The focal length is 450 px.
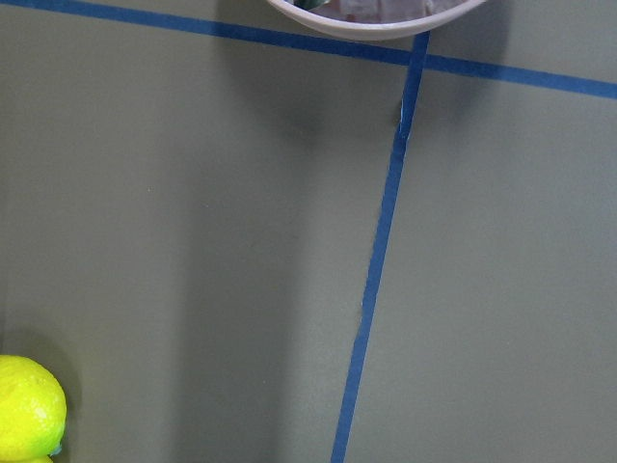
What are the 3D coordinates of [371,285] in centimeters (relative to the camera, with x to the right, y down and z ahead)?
(4.6, 4.1, 33.0)

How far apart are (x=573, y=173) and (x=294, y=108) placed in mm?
200

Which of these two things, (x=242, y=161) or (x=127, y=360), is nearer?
(x=242, y=161)

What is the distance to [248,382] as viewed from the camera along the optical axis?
0.347 metres

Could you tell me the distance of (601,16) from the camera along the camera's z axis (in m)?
0.298

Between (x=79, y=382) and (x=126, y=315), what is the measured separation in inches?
2.78

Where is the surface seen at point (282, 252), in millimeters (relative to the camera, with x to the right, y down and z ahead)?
(-20, 17, 334)

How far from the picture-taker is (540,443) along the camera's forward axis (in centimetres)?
32.9

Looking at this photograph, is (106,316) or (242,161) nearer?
(242,161)

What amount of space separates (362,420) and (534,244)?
181mm

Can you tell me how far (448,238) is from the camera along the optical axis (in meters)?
0.322

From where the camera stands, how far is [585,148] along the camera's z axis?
1.007ft

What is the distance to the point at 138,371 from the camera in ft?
1.164

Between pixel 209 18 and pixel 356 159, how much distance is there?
14.7 cm

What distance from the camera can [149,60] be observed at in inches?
13.00

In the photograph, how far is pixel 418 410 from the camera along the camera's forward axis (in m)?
0.336

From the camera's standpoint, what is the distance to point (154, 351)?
352 mm

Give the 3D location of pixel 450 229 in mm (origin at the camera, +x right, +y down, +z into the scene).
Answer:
(101, -1, 321)

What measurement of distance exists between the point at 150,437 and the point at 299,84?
300mm

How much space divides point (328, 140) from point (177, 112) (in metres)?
0.114

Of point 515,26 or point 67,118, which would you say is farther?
point 67,118
